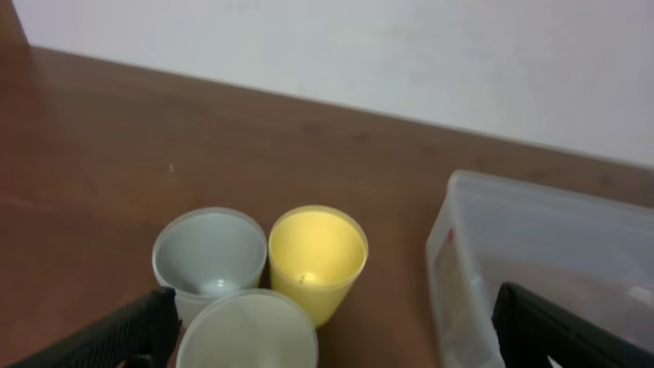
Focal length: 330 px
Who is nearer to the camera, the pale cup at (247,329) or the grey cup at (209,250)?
The pale cup.
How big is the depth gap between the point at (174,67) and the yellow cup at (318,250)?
Roughly 29.3 cm.
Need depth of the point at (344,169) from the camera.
Roughly 47.8 cm.
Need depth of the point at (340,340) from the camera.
Roughly 29.3 cm.
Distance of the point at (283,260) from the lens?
Roughly 29.6 cm.
